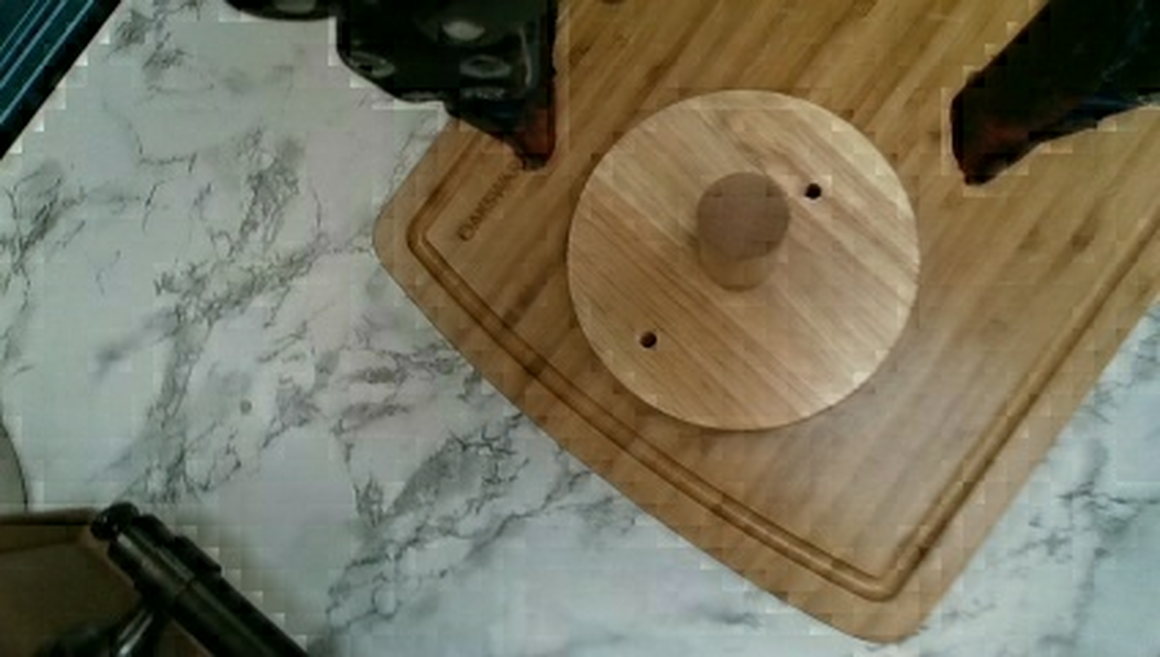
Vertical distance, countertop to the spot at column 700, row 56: 0.02 m
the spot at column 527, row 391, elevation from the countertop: 0.02 m
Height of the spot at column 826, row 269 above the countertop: 0.04 m
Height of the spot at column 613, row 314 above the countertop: 0.04 m
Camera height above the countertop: 0.39 m
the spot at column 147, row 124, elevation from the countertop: 0.00 m
